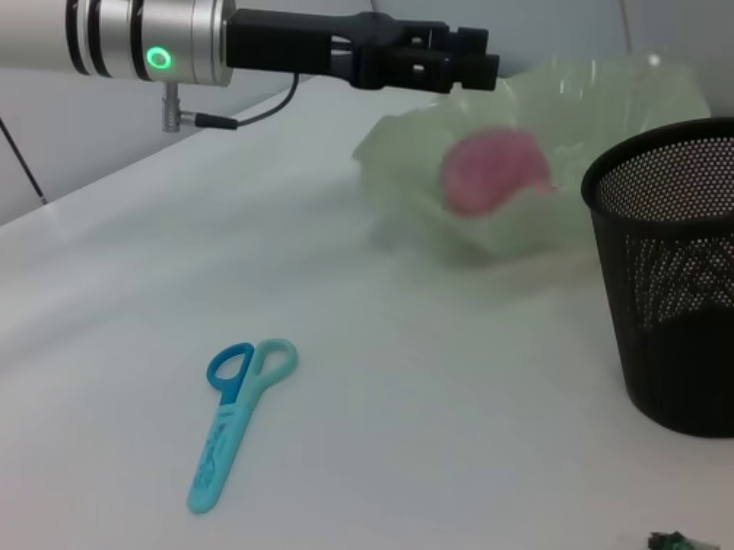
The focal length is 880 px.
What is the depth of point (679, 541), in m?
0.301
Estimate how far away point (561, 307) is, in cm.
46.3
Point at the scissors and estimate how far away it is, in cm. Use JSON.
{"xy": [240, 391], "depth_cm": 47.3}
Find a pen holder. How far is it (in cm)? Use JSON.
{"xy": [701, 204], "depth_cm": 38.0}
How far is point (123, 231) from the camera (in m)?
0.742
